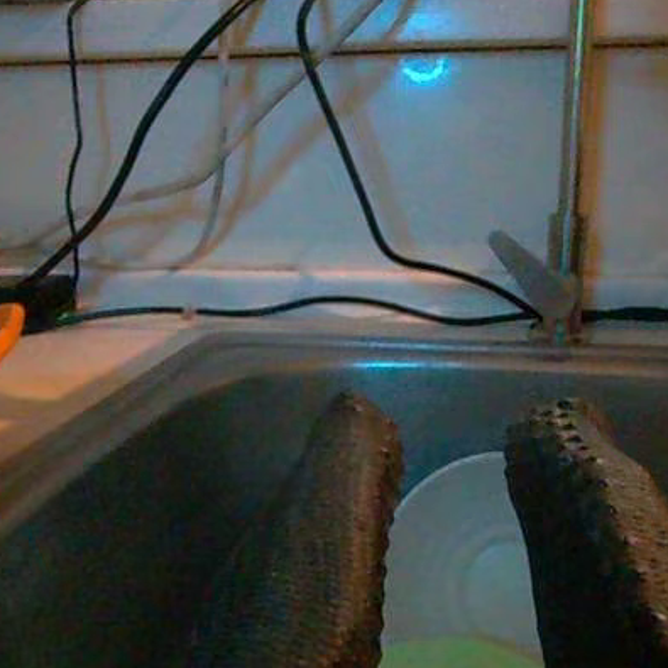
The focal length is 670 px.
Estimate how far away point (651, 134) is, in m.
0.479
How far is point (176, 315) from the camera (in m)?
0.558
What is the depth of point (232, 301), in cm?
56.8
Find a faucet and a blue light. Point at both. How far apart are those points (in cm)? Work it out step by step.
Faucet: pixel (552, 283), depth ≈ 44.8 cm
Blue light: pixel (420, 70), depth ≈ 48.9 cm
Difference in the image plane ≈ 18.4 cm
Depth difference = 48.9 − 44.8 = 4.1 cm
Straight-line distance = √(difference in the image plane² + depth difference²) = √(18.4² + 4.1²) = 18.9 cm
